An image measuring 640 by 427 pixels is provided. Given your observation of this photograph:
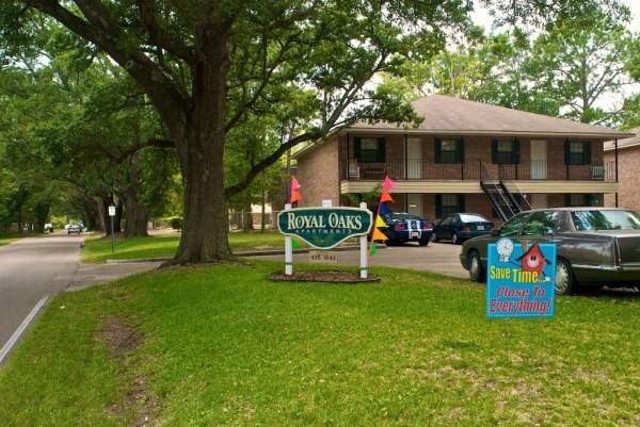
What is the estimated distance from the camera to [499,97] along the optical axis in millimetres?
52500

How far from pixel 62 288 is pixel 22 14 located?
21.9 ft

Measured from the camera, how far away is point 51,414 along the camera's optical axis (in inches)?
201

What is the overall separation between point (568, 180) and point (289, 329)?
2794 cm

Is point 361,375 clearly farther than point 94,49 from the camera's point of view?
No

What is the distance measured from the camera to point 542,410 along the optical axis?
4078 millimetres

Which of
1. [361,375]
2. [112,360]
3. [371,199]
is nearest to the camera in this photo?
[361,375]

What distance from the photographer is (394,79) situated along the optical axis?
156 ft

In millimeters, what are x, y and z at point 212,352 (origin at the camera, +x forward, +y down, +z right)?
(6348, 1560, -1197)

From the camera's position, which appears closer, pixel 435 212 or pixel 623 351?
pixel 623 351

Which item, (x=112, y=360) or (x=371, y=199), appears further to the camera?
(x=371, y=199)

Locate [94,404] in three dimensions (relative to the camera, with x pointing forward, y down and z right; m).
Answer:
(5.41, 1.82, -2.15)

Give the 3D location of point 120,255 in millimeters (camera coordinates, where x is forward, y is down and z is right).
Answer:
(23219, 1698, -8165)

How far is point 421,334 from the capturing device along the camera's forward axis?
6.08m

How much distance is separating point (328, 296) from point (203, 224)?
5964mm

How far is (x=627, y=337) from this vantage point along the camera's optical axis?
229 inches

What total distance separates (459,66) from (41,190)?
41.8 meters

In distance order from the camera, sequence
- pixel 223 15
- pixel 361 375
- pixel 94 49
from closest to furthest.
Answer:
pixel 361 375 → pixel 223 15 → pixel 94 49

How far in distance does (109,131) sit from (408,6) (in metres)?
9.83

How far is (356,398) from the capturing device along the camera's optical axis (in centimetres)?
452

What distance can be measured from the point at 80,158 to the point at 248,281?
32.5ft

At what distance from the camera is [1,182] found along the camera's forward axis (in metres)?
49.4

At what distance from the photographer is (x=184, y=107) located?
14.2 meters
